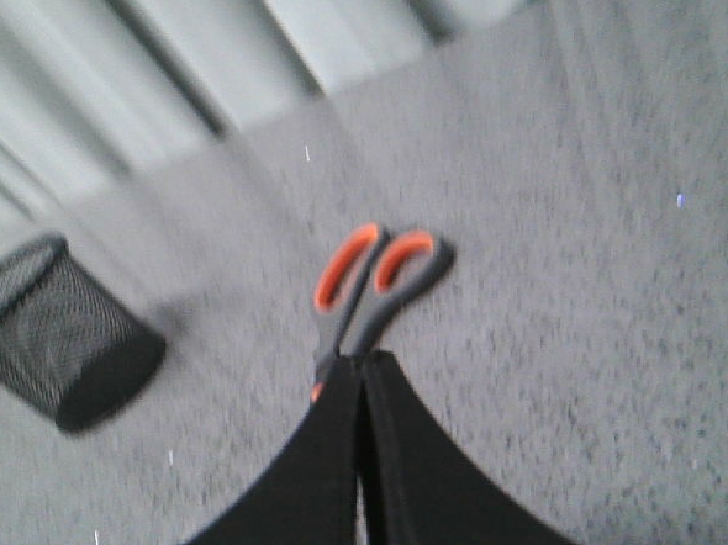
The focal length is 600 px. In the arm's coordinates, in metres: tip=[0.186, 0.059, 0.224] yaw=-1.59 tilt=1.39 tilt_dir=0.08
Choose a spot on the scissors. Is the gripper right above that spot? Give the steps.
Scissors: pixel (378, 270)
Going straight down, the gripper lands: below the picture
Error right in the picture ~ -0.041 m
Error up in the picture ~ 0.184 m
Picture right, in the arm's axes = (cos(yaw), sin(yaw)) = (cos(-1.59), sin(-1.59)) = (-0.019, -1.000)
Picture up, in the arm's axes = (-sin(yaw), cos(yaw)) = (1.000, -0.019)
Move = error right * picture right + error up * picture up = -0.041 * (-0.019, -1.000) + 0.184 * (1.000, -0.019) = (0.185, 0.038) m
Goal = tip + move = (0.186, 0.059) + (0.185, 0.038) = (0.371, 0.097) m
Distance to move = sqrt(0.185**2 + 0.038**2) = 0.189 m
Lined up (within 0.02 m)? 0.189 >= 0.02, so no
